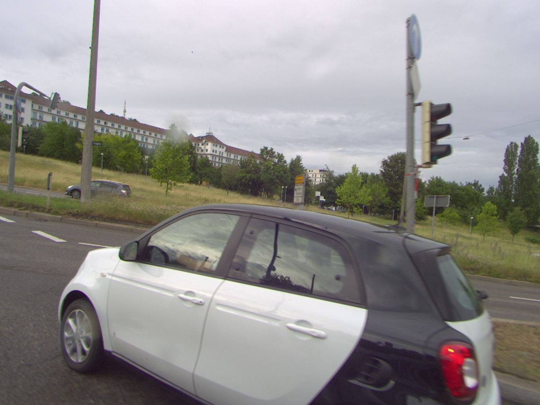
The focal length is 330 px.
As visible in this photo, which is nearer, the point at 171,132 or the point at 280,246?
the point at 280,246

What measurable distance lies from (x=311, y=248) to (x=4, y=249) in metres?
7.16

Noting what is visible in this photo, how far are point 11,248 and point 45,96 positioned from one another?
1690cm

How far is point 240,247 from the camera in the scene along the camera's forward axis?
367 cm

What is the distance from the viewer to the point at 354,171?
39145mm

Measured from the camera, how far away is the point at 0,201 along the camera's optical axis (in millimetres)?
12242

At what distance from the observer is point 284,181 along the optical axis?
72517mm

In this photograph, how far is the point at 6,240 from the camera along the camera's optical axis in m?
7.68

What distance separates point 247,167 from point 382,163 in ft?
97.4

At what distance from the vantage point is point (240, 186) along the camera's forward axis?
246 feet

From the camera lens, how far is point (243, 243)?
12.2 feet

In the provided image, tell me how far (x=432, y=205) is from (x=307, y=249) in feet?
64.2

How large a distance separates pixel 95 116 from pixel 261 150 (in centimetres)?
5934

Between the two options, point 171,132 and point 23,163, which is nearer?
point 171,132

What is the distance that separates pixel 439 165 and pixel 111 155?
225 feet

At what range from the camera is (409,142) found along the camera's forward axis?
4.67 m

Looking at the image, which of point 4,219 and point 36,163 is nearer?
point 4,219

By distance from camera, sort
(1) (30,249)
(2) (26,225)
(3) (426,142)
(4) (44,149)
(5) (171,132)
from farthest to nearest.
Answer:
(4) (44,149)
(5) (171,132)
(2) (26,225)
(1) (30,249)
(3) (426,142)

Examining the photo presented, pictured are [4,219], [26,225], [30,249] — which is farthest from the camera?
[4,219]

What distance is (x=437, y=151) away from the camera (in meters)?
4.39

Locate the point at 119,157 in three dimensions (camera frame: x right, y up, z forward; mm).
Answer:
(-32942, 9385, 74036)

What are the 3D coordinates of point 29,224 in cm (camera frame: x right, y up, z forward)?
(-735, -65, 1037)

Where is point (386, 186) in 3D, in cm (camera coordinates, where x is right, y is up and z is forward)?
(2187, 291, 6205)
